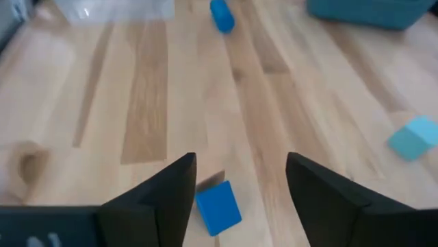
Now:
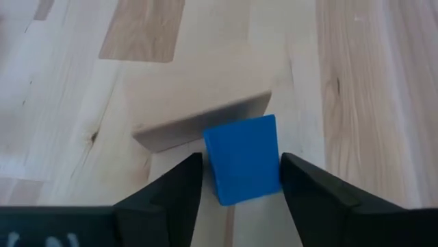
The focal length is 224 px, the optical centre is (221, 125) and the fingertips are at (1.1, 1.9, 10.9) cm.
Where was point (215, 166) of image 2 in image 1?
[203, 213]
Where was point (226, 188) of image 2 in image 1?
[212, 225]
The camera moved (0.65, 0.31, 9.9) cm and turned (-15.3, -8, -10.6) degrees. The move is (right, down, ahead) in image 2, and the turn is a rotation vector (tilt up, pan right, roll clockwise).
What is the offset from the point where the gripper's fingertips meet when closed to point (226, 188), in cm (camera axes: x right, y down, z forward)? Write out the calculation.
Match in image 1: (212, 225)
Lens distortion: small
With the camera's turn undone = (212, 225) rotated by (15.3, 8, 10.6) degrees = (231, 159)
Disparity in y = 159 - 188 = -29 px
Pixels from centre = 159 - 125 = 34 px
Depth = (focal length * move down - pixels from centre * move ahead) / disparity = (224 * 0.31 - 34 * 9.9) / (-29) = (69.44 - 336.6) / (-29) = -267.16 / (-29) = 9.2 cm
Right of the camera = (x - centre x) * depth / focal length = (226 - 221) * 9.2 / 224 = 0.2 cm
Down from the camera = (y - centre y) * depth / focal length = (188 - 125) * 9.2 / 224 = 2.6 cm
Offset = (right, down, depth) - fingertips = (0.2, 2.6, 9.2) - (1.1, 1.9, 10.9) = (-0.9, 0.7, -1.7) cm
If I closed now, would that point be between the fingertips? yes
